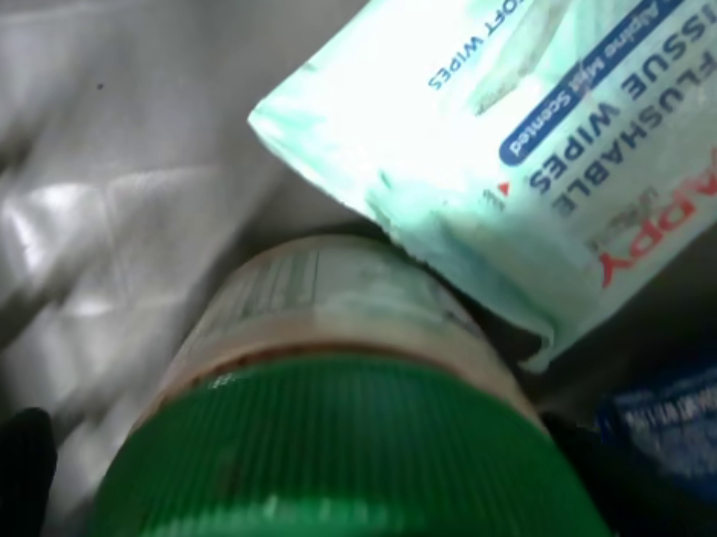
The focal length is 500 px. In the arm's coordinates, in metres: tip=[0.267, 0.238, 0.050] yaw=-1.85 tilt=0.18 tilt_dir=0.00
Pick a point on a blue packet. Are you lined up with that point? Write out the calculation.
Blue packet: pixel (696, 423)
Going straight down, the gripper lands at: (290, 359)
Gap right in the picture ≈ 0.082 m
Gap up in the picture ≈ 0.002 m
Picture right, in the arm's axes = (cos(yaw), sin(yaw)) = (cos(-1.85), sin(-1.85)) = (-0.276, -0.961)
Picture up, in the arm's axes = (-sin(yaw), cos(yaw)) = (0.961, -0.276)
Move = gap right × picture right + gap up × picture up = 0.082 × (-0.276, -0.961) + 0.002 × (0.961, -0.276) = (-0.021, -0.079) m
New position = tip + move = (0.267, 0.238) + (-0.021, -0.079) = (0.246, 0.159) m
Distance to move = √((-0.021)² + (-0.079)²) = 0.082 m
Lined up (within 0.02 m)? 0.082 ≥ 0.02, so no
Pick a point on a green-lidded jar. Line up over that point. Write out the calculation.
Green-lidded jar: pixel (328, 430)
Going straight down, the gripper lands at: (290, 359)
Gap right in the picture ≈ 0.007 m
Gap up in the picture ≈ 0.028 m (measured in the arm's xy plane; from this camera angle, the point appears below the landing spot)
Picture right, in the arm's axes = (cos(yaw), sin(yaw)) = (cos(-1.85), sin(-1.85)) = (-0.276, -0.961)
Picture up, in the arm's axes = (-sin(yaw), cos(yaw)) = (0.961, -0.276)
Move = gap right × picture right + gap up × picture up = 0.007 × (-0.276, -0.961) + 0.028 × (0.961, -0.276) = (0.025, -0.014) m
New position = tip + move = (0.267, 0.238) + (0.025, -0.014) = (0.292, 0.224) m
Distance to move = √(0.025² + (-0.014)²) = 0.029 m
Lined up before the move (within 0.02 m)? 0.029 ≥ 0.02, so no
